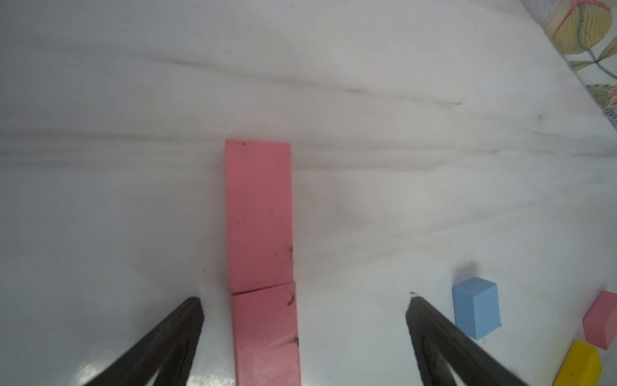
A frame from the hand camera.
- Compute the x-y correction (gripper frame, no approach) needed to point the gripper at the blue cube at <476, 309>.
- 11.8 cm to the right, 4.9 cm down
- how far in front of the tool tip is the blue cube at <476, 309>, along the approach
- approx. 3.6 cm
